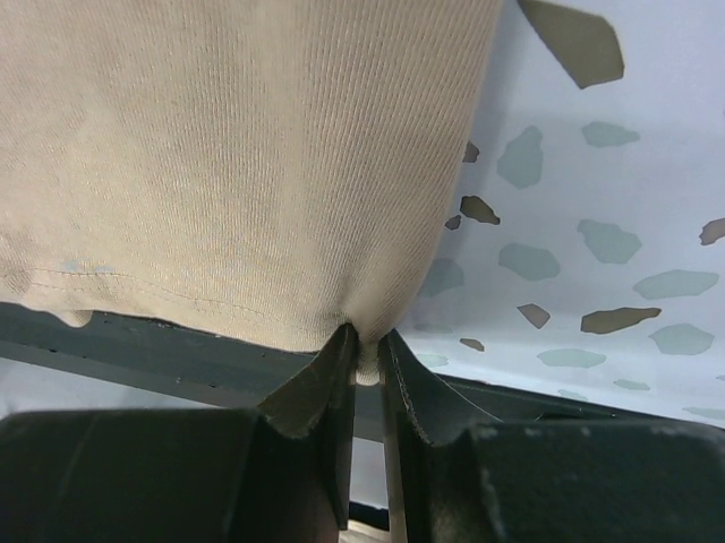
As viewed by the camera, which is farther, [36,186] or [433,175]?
[36,186]

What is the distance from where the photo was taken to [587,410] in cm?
16.9

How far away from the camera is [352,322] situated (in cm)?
13.5

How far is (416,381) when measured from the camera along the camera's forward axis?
3.68 inches

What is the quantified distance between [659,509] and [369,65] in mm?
65

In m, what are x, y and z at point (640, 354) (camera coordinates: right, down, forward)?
(0.078, 0.022, 0.129)

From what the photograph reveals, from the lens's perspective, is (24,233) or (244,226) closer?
(244,226)

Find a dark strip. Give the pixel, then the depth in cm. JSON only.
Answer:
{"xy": [137, 352], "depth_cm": 22.3}

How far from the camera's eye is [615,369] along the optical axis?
0.140 metres

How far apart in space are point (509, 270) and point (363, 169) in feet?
0.150

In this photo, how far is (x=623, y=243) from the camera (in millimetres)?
91

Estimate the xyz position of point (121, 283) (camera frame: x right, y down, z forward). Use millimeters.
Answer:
(-83, 2, 148)

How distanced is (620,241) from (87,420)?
0.094 metres

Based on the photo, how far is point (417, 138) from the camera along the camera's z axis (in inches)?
3.03

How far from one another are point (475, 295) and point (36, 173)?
115 mm

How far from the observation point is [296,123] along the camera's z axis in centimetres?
8.1

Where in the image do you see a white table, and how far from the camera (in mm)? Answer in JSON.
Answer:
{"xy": [668, 182], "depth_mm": 76}

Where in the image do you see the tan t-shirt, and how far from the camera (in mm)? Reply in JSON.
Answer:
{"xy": [228, 158], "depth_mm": 93}

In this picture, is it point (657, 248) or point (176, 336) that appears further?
point (176, 336)

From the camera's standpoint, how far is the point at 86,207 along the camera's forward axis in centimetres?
11.7
